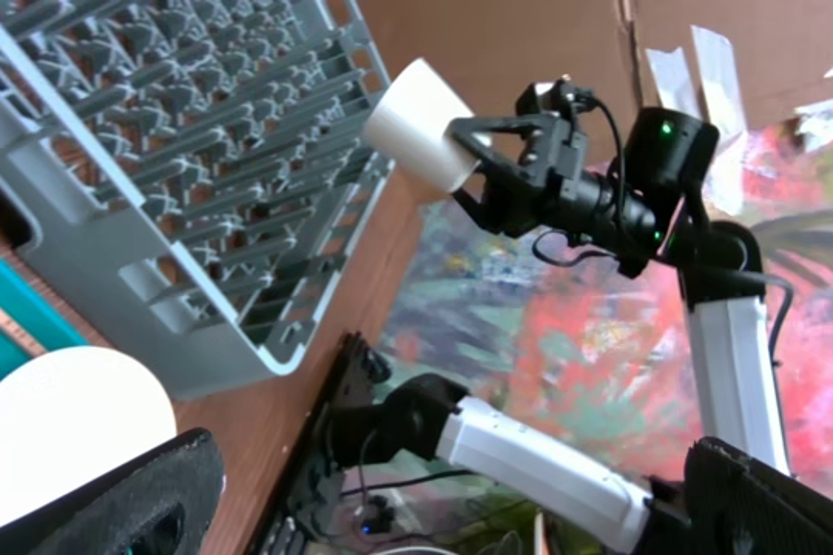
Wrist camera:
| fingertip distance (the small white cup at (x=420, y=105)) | 30.6 centimetres |
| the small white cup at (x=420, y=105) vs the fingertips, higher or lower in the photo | higher |
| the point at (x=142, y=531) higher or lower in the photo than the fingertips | lower |
